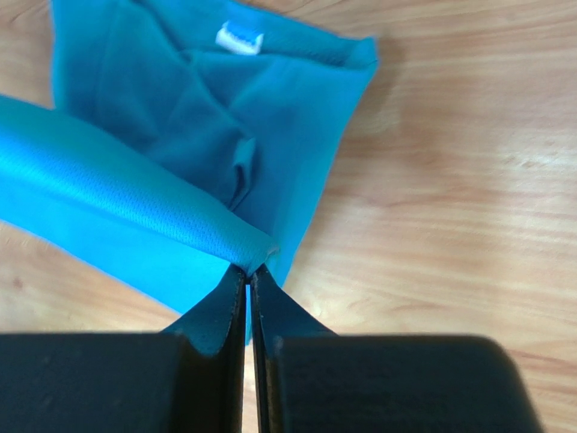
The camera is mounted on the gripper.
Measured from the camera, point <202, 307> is 9.3 cm away.
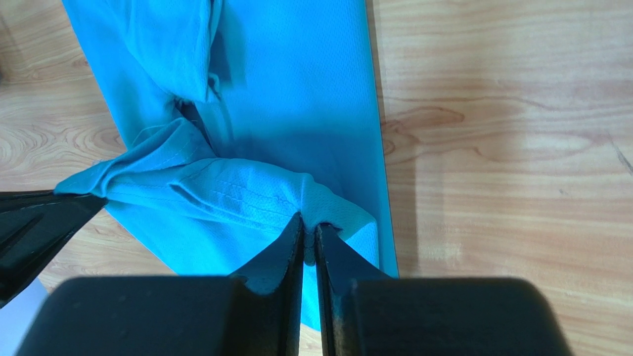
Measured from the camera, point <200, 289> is 3.2 cm away.
